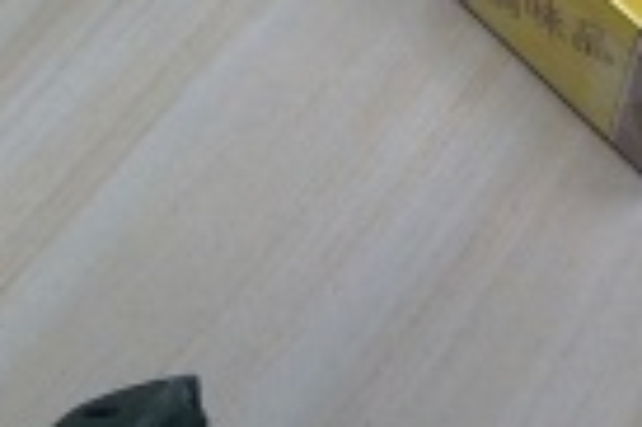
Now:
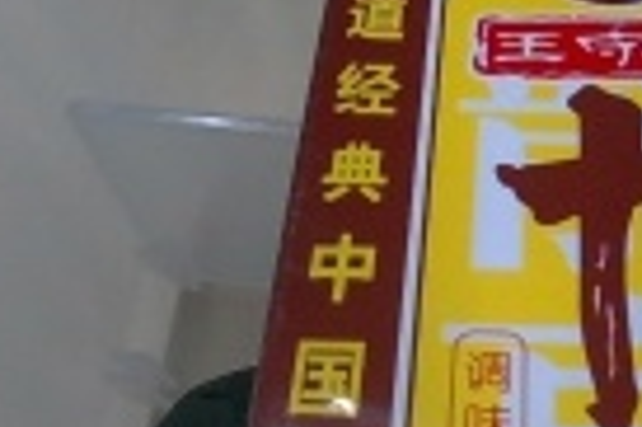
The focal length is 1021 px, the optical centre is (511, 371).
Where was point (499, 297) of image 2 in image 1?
out of view
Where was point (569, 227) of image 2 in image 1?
out of view
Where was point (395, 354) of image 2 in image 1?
out of view
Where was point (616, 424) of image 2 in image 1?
out of view
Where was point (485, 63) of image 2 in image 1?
out of view
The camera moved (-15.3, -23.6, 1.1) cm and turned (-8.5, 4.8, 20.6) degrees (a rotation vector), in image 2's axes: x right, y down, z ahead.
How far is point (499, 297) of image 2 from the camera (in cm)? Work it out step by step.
In image 1: out of view, so can't triangulate
Depth ≈ 8.2 cm
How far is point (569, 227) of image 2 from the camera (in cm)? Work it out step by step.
In image 1: out of view, so can't triangulate
Depth ≈ 8.5 cm
